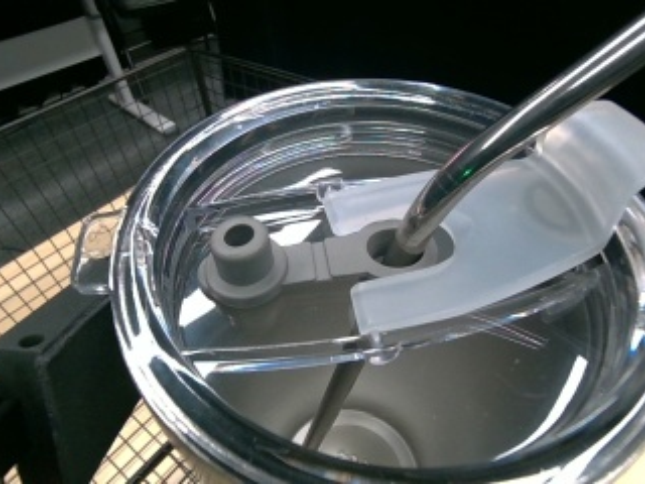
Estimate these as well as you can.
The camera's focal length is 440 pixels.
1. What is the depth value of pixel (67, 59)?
It's about 5.8 feet away.
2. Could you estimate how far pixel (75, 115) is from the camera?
Depth: 6.3 feet.
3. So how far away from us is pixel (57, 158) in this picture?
Estimated at 5.7 feet.
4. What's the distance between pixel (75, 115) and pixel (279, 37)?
About 3.6 feet, straight-line.
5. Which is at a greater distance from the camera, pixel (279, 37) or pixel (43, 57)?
Pixel (43, 57) is the more distant one.
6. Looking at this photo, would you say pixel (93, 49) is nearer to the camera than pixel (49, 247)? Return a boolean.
false
